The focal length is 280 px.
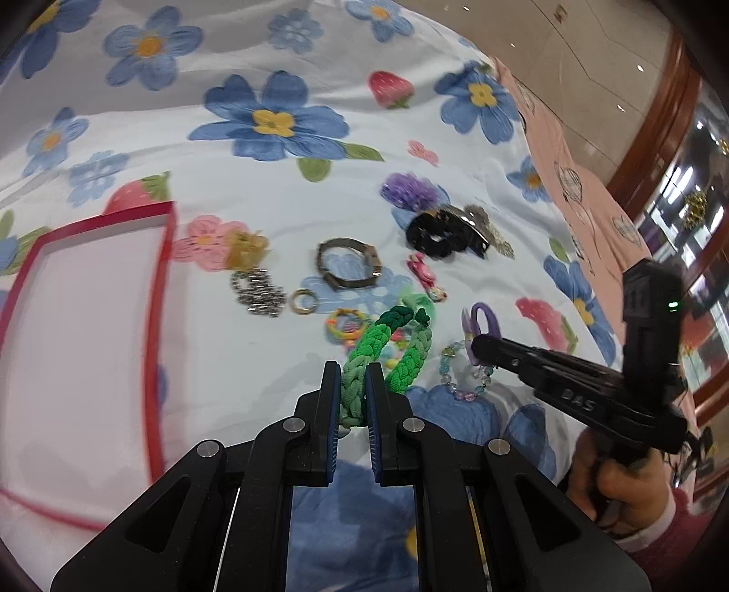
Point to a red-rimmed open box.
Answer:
(87, 326)

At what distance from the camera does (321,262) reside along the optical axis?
0.869 feet

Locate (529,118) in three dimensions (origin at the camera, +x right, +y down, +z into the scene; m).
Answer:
(0.475, -0.485, 0.523)

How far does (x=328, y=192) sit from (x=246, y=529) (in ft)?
1.147

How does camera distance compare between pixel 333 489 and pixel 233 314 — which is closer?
pixel 333 489

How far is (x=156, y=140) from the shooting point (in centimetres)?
30.2

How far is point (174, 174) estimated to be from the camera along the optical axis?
282 mm

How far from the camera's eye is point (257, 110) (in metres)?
0.397

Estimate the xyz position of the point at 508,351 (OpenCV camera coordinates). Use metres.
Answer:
(0.107, 0.035, 0.168)

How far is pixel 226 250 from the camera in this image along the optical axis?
0.813 ft

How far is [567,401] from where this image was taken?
0.349 ft

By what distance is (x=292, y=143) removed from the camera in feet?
1.282

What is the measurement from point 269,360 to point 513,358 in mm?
169

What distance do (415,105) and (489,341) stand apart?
1.969 ft

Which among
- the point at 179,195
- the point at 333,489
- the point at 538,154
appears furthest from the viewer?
the point at 538,154

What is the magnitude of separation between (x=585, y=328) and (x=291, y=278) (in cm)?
43.7

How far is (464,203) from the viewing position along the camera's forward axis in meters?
0.466

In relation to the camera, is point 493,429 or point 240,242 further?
point 240,242

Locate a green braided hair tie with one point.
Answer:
(386, 345)
